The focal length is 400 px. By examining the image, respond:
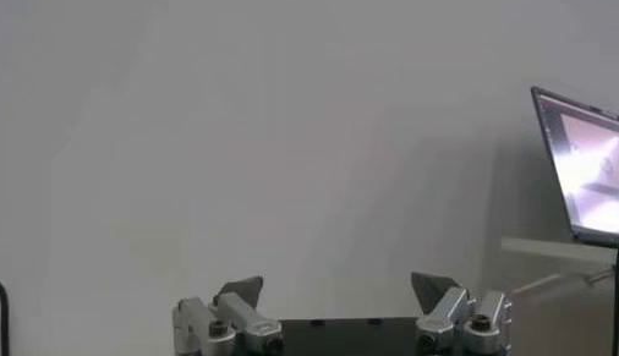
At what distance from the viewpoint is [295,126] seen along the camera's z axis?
560mm

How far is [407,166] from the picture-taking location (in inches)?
23.74

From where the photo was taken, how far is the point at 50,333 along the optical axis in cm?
47.3

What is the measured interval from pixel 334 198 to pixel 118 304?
12.04 inches

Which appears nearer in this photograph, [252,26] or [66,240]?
[66,240]

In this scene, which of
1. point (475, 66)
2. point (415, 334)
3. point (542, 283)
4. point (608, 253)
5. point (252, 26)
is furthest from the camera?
point (475, 66)

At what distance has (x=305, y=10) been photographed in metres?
0.572

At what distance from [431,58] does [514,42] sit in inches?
6.68

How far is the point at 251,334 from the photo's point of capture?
14.1 centimetres

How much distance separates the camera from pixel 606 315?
46.4 cm

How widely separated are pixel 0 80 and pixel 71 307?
271 mm

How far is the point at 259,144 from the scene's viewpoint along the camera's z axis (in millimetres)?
546

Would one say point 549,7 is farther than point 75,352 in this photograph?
Yes

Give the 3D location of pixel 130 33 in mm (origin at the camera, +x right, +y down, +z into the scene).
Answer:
(-218, -175, 508)

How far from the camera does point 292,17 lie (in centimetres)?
56.6

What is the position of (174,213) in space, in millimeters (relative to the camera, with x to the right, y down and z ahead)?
(-170, 45, 514)

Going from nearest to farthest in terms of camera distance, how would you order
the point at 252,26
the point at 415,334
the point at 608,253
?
the point at 415,334, the point at 608,253, the point at 252,26

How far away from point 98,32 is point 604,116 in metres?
0.756

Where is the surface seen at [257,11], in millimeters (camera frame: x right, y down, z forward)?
(-69, -222, 553)

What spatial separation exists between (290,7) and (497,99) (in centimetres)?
36.3

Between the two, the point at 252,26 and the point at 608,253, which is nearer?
the point at 608,253

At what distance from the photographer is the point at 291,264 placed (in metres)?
0.549

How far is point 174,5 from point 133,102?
0.133 metres
